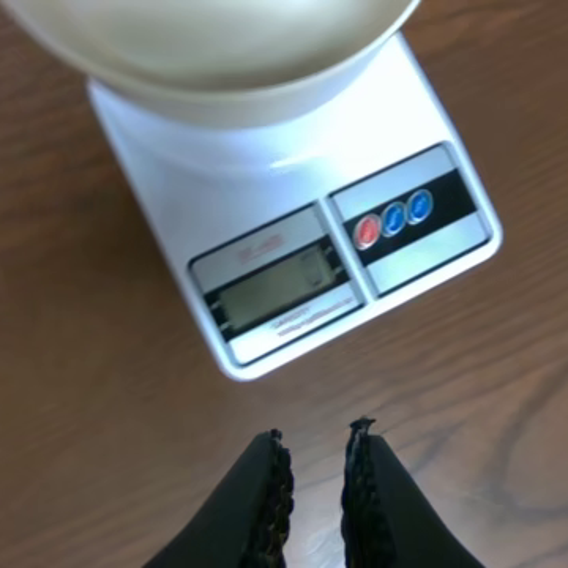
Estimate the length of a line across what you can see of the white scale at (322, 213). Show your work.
Physical size ≈ 15.2 cm
Edges: (156, 238), (436, 98)
Apparent size = √((436 − 156)² + (238 − 98)²) = 313 px
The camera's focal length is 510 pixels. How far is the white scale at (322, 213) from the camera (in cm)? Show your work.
Distance from the camera = focal length × physical size / apparent size = 510 × 15.2 / 313 = 24.8 cm
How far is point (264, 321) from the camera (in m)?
0.237
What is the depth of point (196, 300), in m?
0.234
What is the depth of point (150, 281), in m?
0.252
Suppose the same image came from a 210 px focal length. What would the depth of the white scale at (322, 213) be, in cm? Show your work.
Distance from the camera = focal length × physical size / apparent size = 210 × 15.2 / 313 = 10.2 cm
